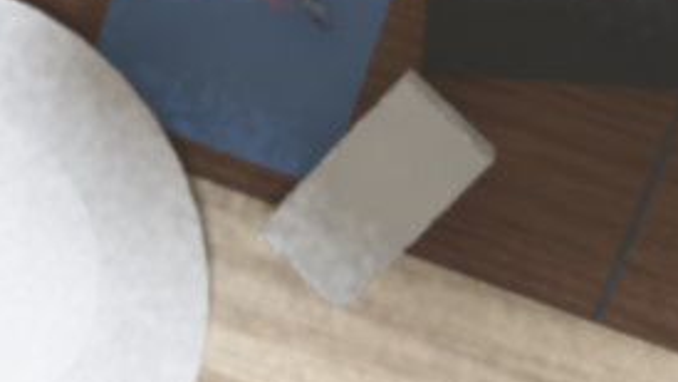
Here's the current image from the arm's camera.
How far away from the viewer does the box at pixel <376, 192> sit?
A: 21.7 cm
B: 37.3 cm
B
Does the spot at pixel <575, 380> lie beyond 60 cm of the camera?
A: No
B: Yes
A
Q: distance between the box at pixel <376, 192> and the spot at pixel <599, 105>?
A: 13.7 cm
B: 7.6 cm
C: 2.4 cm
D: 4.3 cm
B
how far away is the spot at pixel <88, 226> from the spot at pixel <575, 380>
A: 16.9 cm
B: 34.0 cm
A
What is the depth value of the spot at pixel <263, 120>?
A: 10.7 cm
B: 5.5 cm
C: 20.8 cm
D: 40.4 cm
D
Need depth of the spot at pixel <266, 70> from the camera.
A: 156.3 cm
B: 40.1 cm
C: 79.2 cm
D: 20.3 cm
B
